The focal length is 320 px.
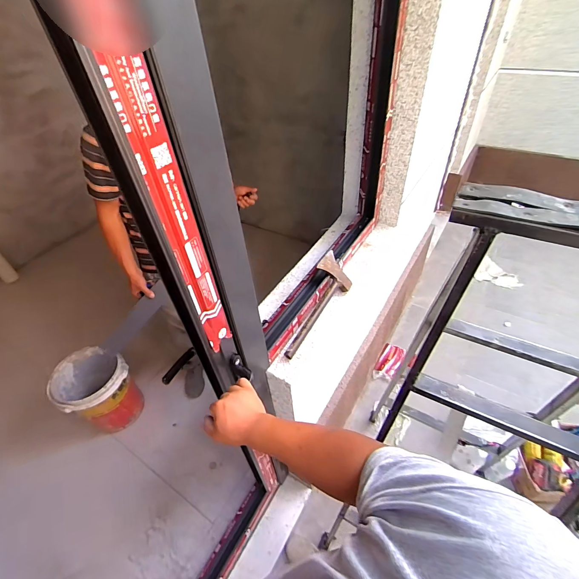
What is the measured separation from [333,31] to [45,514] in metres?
2.74

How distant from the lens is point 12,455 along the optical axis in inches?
79.05

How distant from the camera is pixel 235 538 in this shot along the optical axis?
129.0 cm

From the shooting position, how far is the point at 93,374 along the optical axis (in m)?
1.67

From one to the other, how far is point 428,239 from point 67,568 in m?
2.50

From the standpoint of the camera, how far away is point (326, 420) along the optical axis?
130.2 cm

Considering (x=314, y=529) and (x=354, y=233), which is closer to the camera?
(x=354, y=233)

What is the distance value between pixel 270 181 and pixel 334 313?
122.2 centimetres

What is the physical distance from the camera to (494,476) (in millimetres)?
1562

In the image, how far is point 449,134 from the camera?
169.0cm

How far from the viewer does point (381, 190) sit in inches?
48.70

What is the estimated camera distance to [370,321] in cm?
166.4

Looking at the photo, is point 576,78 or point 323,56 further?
point 576,78

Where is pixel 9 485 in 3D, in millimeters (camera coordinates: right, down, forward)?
(-1457, 1019, 1685)

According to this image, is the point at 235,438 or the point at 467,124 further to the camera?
the point at 467,124

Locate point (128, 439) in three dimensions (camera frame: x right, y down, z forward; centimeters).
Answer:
(-80.6, 75.2, 162.6)

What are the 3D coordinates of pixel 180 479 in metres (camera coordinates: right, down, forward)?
(-0.510, 0.886, 1.514)

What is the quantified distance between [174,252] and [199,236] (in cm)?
4.9

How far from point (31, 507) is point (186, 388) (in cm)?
88.6

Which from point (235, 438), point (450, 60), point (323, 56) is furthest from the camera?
point (323, 56)

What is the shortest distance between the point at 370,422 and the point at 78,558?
4.696 ft

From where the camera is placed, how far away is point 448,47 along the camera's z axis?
1531mm

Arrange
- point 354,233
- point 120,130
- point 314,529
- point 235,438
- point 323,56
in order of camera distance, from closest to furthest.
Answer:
point 120,130 < point 235,438 < point 354,233 < point 314,529 < point 323,56
